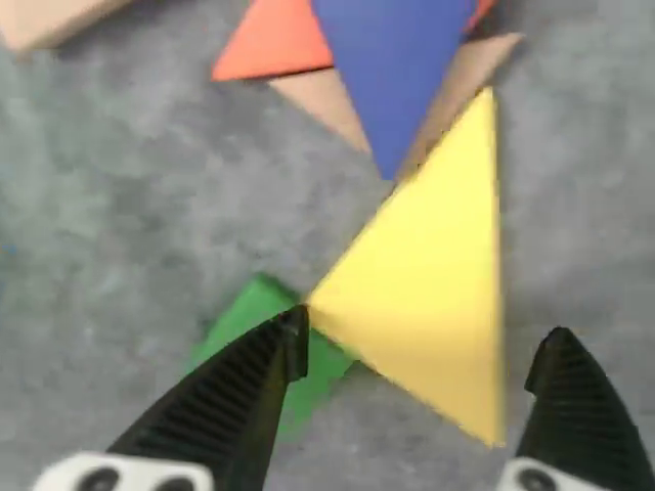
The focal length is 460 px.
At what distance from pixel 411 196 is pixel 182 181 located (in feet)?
0.182

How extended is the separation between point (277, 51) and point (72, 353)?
0.358 ft

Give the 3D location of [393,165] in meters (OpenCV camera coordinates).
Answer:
(0.014, -0.015, 0.093)

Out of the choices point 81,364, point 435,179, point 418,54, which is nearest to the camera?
point 418,54

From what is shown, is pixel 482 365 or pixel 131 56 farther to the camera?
pixel 482 365

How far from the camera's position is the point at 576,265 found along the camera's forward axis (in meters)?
0.119

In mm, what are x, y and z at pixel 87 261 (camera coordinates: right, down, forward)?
(-63, 6, 126)

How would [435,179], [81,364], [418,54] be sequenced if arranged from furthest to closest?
[81,364]
[435,179]
[418,54]

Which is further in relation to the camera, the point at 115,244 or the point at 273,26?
the point at 115,244

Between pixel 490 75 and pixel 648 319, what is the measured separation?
82mm

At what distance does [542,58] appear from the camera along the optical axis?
0.097 meters

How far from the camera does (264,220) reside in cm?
11.8

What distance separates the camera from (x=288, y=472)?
16.0cm

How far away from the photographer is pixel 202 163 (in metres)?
0.112

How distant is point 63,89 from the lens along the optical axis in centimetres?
10.5

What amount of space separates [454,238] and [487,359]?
38 millimetres

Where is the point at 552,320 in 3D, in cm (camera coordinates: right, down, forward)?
(6.3, 2.2, 12.7)

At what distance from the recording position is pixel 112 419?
153 millimetres

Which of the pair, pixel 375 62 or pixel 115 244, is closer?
pixel 375 62

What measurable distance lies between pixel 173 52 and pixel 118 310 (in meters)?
0.073

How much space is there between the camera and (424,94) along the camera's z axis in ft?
0.284

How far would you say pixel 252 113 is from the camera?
0.106 metres

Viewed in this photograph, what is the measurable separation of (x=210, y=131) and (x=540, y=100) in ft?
0.242
